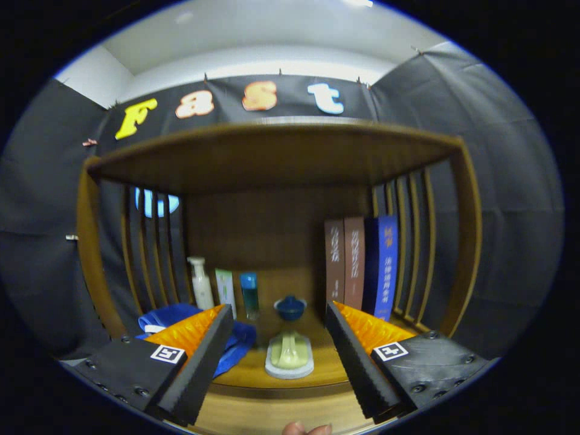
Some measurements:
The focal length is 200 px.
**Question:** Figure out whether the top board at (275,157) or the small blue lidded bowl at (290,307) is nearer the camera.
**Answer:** The top board

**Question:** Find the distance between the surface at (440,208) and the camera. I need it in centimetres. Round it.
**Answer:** 67cm

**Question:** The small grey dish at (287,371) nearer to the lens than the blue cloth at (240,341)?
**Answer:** Yes

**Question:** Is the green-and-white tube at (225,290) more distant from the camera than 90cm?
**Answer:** No

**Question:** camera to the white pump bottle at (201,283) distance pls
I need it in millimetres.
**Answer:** 395mm

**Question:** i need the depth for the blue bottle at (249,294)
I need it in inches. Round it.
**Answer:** 16in

